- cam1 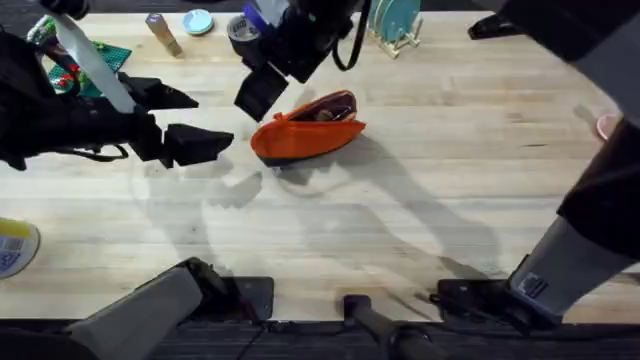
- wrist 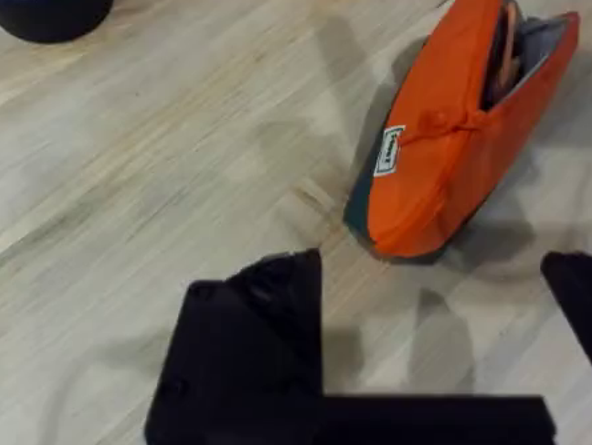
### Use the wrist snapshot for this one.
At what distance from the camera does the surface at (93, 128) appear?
0.364 m

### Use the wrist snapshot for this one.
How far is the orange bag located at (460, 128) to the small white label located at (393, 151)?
0.057 m

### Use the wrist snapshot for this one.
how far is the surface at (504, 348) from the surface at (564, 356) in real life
0.047 m

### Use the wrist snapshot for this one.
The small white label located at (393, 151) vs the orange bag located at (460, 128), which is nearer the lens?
The orange bag

